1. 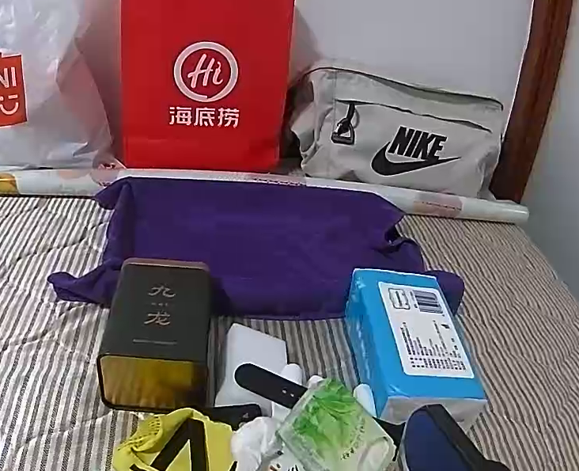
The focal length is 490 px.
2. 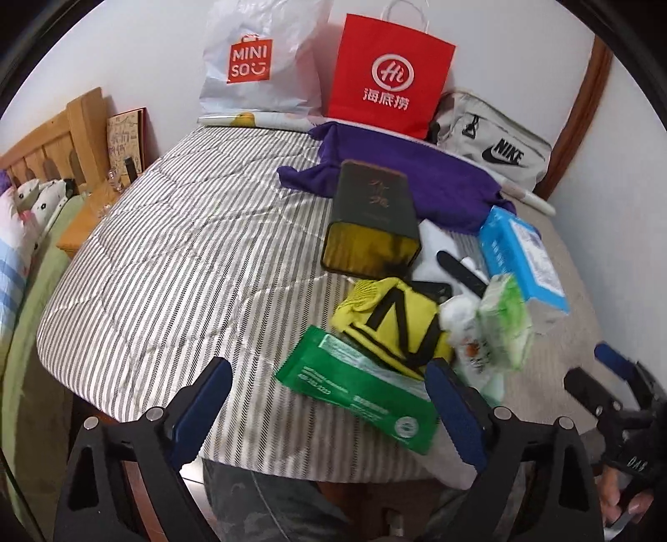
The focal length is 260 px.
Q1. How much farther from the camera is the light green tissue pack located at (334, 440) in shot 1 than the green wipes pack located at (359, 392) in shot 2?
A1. 110 mm

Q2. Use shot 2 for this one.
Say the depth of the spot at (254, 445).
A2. 148 mm

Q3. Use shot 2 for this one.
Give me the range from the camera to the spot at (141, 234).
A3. 231 mm

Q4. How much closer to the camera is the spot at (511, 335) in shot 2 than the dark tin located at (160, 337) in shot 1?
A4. 169 mm

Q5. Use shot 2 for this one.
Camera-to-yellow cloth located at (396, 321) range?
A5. 210 mm

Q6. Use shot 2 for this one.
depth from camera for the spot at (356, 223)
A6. 195 mm

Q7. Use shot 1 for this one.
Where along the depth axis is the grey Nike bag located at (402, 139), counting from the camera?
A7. 693 mm

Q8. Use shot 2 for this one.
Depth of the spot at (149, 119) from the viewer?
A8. 497 mm

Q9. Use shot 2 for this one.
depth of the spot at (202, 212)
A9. 267 mm

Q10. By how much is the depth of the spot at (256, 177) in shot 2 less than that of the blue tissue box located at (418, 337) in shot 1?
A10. 67 mm

